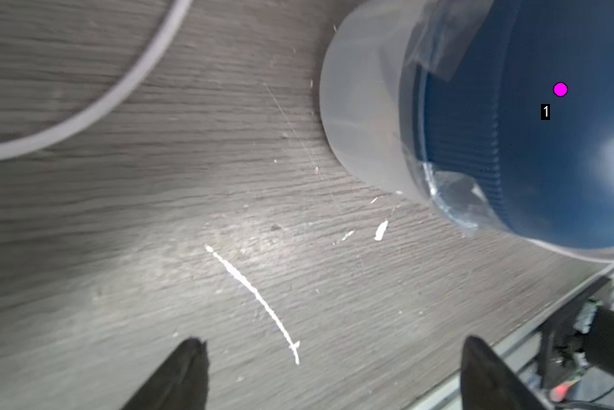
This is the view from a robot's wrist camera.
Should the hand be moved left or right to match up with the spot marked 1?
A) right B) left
A)
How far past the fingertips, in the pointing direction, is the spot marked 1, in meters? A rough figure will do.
0.02 m
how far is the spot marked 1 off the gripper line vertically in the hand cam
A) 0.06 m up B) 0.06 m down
A)
